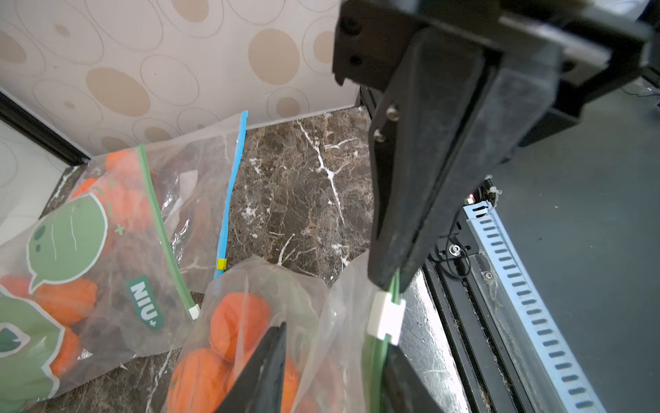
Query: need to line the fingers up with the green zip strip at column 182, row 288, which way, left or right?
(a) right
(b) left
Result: b
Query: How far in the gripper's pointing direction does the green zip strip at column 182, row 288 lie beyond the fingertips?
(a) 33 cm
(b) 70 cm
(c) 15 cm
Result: c
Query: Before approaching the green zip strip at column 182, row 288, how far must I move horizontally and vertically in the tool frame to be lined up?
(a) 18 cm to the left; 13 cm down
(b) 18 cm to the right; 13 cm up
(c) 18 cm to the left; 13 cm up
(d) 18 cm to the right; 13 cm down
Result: a
